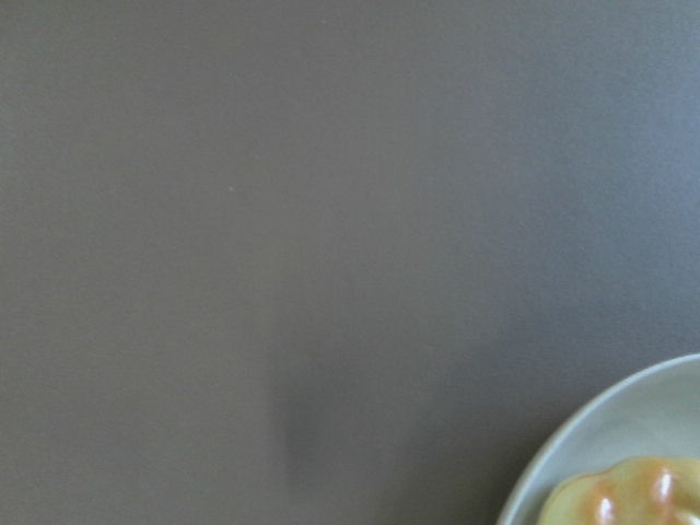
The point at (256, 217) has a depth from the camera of 19.5 cm.
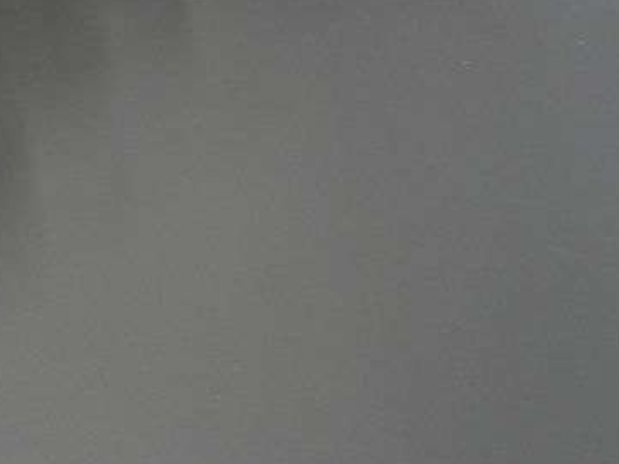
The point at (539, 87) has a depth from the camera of 38.3 cm.
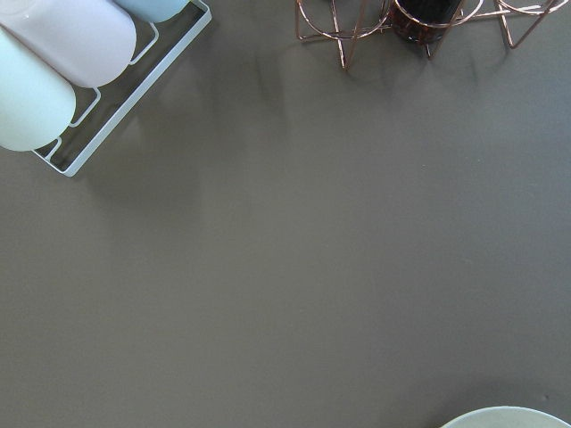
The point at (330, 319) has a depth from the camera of 38.7 cm.
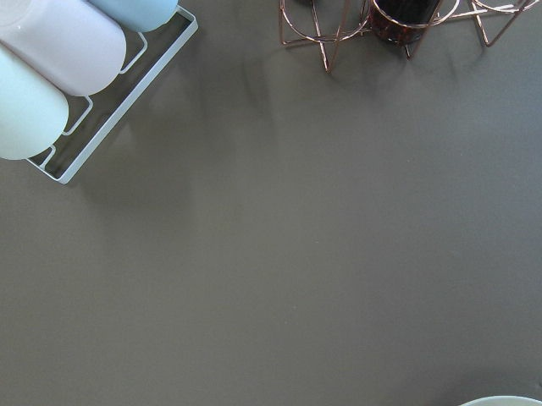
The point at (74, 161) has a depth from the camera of 39.8 cm.
